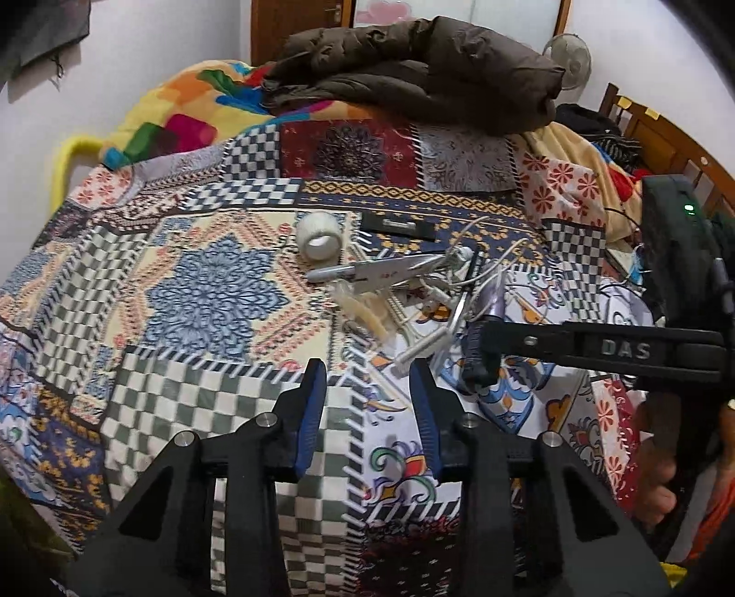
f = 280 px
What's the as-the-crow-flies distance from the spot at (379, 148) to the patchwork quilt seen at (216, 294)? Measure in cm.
Roughly 31 cm in a straight line.

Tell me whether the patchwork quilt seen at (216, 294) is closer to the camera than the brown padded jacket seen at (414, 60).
Yes.

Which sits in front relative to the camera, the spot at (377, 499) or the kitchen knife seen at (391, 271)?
The spot at (377, 499), it seems.

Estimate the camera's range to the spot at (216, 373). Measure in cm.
About 17 cm from the camera.

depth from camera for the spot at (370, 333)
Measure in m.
About 0.20 m from the camera.

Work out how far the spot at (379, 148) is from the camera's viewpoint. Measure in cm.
I'd say 37 cm.

